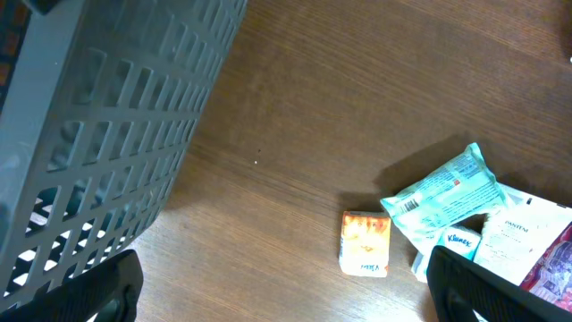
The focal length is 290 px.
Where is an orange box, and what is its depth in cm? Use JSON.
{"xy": [366, 226], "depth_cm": 34.4}
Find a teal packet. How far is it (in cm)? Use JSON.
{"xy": [459, 191], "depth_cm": 31.6}
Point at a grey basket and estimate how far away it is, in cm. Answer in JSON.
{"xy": [121, 58], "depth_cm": 16.0}
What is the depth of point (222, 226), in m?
0.391
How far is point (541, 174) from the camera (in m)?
0.341
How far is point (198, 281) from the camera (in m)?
0.402
